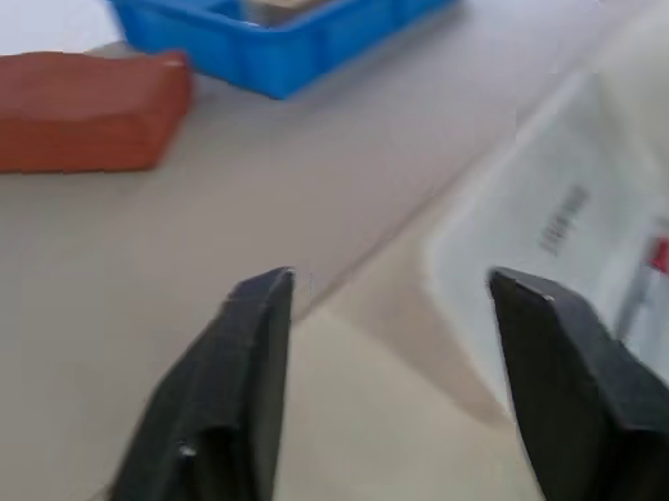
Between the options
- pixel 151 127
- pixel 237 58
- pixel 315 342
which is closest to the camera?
pixel 315 342

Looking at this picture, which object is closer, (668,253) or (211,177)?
(668,253)

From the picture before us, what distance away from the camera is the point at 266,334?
7.6cm

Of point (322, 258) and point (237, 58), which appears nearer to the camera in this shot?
point (322, 258)

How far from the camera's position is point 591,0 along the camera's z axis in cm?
57.0

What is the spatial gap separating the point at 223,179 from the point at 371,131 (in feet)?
0.378

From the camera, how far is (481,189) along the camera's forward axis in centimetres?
20.8

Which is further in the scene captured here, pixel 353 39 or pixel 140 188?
pixel 353 39

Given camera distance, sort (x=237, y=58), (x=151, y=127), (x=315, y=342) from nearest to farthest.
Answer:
1. (x=315, y=342)
2. (x=151, y=127)
3. (x=237, y=58)

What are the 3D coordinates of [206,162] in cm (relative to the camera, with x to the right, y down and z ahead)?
(-9.0, -6.2, 36.3)

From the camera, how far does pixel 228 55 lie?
0.411 meters

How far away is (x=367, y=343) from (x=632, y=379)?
0.180m

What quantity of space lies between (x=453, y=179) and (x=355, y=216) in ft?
0.240

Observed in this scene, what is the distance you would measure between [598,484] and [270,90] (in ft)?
1.269

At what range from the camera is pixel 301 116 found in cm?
40.1

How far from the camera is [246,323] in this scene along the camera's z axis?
0.075 metres

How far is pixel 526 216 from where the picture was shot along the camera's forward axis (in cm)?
21.8

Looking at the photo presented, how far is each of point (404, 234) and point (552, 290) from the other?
21.4cm

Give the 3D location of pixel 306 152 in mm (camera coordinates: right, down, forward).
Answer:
(-20, -70, 366)

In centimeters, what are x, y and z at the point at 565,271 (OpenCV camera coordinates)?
(10.5, 1.0, 22.7)

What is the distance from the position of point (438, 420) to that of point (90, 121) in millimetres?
272

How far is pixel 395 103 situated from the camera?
0.410 meters

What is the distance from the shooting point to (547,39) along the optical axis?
1.626ft
